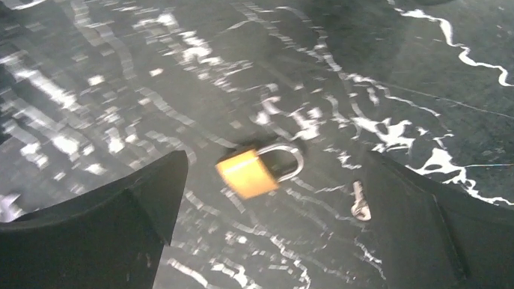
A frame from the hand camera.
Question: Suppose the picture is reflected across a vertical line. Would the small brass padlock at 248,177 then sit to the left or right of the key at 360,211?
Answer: right

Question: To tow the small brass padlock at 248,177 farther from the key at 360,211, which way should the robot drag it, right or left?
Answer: left

